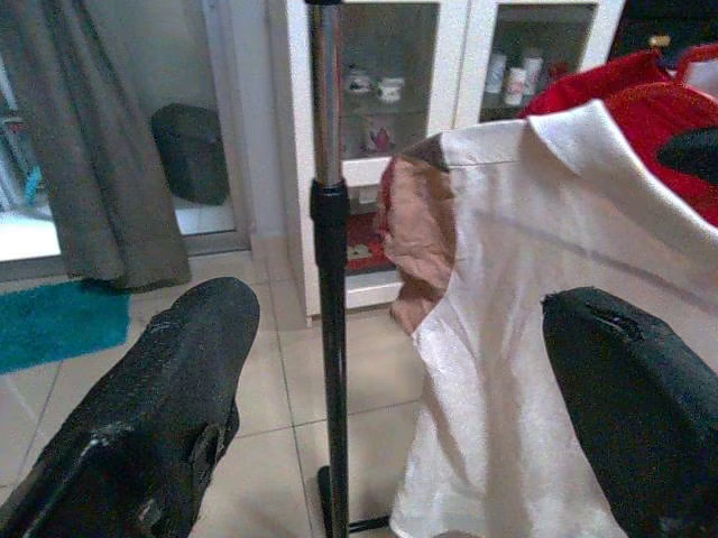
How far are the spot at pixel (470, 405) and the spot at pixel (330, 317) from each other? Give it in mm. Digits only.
165

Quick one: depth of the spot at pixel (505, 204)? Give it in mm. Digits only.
351

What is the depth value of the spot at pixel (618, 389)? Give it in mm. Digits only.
75

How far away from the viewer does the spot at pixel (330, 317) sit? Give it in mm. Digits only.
438

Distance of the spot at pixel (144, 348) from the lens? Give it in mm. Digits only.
69

